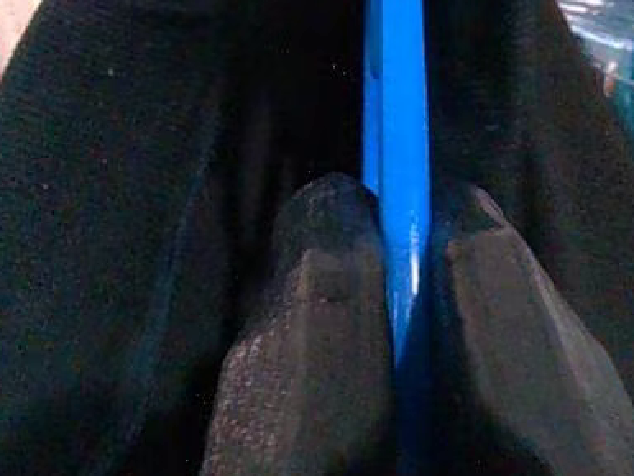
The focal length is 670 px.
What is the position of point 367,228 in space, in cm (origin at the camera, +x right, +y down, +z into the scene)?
(0.5, -0.1, 7.1)

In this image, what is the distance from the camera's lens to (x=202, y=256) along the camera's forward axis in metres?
0.114

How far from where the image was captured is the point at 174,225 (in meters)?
0.107

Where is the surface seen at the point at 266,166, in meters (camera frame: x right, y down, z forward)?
(-0.009, -0.013, 0.121)

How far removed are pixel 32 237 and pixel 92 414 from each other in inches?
1.08

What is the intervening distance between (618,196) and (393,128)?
0.188 ft

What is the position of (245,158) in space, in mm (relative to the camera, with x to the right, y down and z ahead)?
(-13, -14, 119)

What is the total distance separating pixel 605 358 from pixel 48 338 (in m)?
0.072

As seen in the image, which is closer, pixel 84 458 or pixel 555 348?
pixel 555 348

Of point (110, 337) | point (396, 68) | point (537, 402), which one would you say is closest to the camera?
point (537, 402)

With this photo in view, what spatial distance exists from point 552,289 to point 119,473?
72 mm

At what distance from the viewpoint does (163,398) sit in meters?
0.108

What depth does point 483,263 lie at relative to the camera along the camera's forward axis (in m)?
0.065

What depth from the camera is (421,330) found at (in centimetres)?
7.1

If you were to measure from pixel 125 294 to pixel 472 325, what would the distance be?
6.0 cm

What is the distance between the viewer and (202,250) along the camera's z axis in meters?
0.114

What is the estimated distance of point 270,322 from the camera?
0.205ft

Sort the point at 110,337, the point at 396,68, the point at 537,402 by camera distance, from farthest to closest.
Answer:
the point at 110,337, the point at 396,68, the point at 537,402

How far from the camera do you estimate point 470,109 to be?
0.098 metres

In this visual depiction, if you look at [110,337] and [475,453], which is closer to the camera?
[475,453]

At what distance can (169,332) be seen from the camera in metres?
0.111

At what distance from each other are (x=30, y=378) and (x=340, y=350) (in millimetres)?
55

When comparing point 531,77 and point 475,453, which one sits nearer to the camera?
point 475,453
